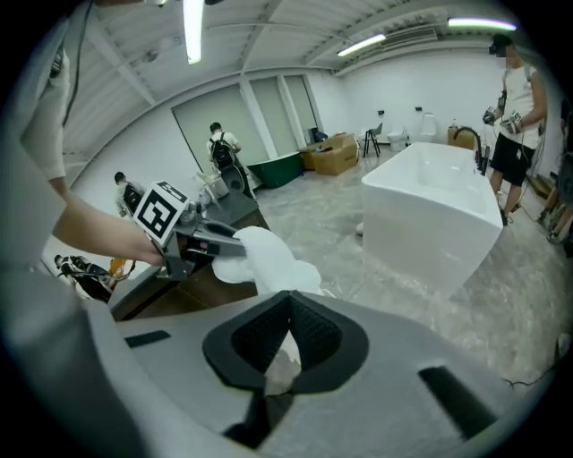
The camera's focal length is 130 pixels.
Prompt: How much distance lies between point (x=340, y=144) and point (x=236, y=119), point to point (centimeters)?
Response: 234.6

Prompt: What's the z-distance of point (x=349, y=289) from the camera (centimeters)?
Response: 77.7

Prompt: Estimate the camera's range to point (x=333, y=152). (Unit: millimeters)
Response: 2168

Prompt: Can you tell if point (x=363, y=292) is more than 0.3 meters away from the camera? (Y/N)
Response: Y.

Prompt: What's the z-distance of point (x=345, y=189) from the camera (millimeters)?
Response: 1856

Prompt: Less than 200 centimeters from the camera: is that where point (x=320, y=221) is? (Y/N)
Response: Y.

